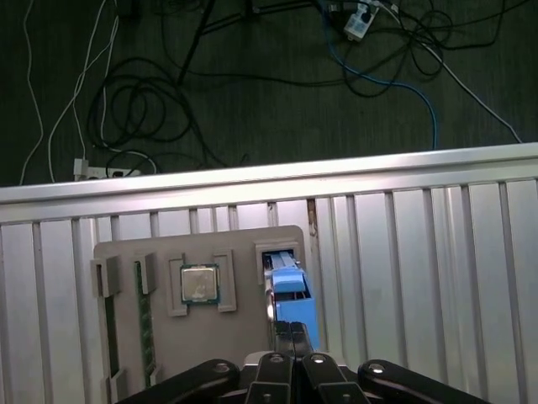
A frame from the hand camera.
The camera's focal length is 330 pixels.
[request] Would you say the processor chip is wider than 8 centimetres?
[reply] no
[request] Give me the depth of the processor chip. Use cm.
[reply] 31.3 centimetres
